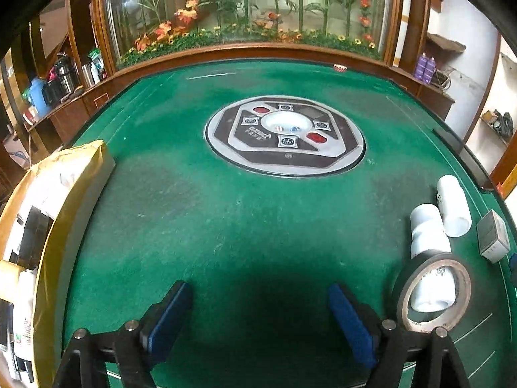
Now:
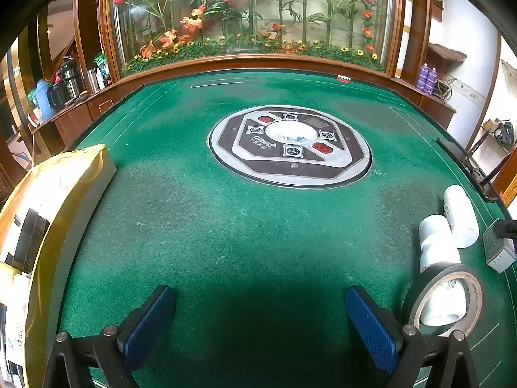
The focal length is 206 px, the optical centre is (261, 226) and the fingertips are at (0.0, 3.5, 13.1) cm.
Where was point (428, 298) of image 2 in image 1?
[416, 284]
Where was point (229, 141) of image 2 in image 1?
[225, 132]
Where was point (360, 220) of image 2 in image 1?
[352, 208]
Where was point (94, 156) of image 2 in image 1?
[93, 152]
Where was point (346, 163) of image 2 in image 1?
[339, 153]
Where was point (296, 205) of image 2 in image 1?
[290, 194]
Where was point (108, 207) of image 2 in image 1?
[109, 200]
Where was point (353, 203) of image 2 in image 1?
[345, 192]
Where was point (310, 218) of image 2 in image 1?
[304, 206]
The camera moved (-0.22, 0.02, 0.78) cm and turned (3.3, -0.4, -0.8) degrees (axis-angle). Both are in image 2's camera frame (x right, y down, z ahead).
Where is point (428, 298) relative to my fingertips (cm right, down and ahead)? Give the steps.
Match in image 1: (416, 284)
Lens distortion: too large to triangulate
Estimated depth ≈ 8.1 cm
Right of the camera ≈ 9.3 cm
Down from the camera ≈ 4.0 cm
Offset = (right, down, depth) − fingertips = (9.3, 4.0, 8.1) − (0.0, 3.5, 13.1) = (9.3, 0.5, -5.0) cm
Between the fingers? no
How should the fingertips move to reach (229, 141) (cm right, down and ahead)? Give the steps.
Match in image 1: (225, 132)
Lens distortion: small
Corrected for the turn = (225, 132) rotated by (-3.3, 0.4, 0.8) degrees = (229, 146)
Parallax in y = 146 − 141 = 5 px, too small to triangulate
Estimated depth ≈ 21.2 cm
Right of the camera ≈ -3.5 cm
Down from the camera ≈ -9.3 cm
Offset = (right, down, depth) − fingertips = (-3.5, -9.3, 21.2) − (0.0, 3.5, 13.1) = (-3.5, -12.8, 8.1) cm
Between the fingers? no
